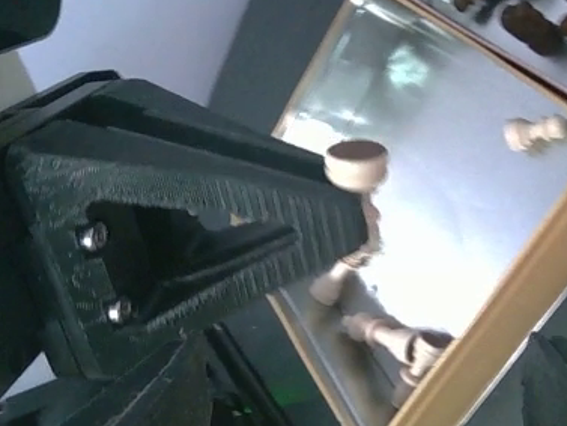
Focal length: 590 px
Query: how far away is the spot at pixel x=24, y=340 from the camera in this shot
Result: 15.5 cm
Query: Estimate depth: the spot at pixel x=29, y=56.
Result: 55.6 cm
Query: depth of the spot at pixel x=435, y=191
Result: 33.1 cm
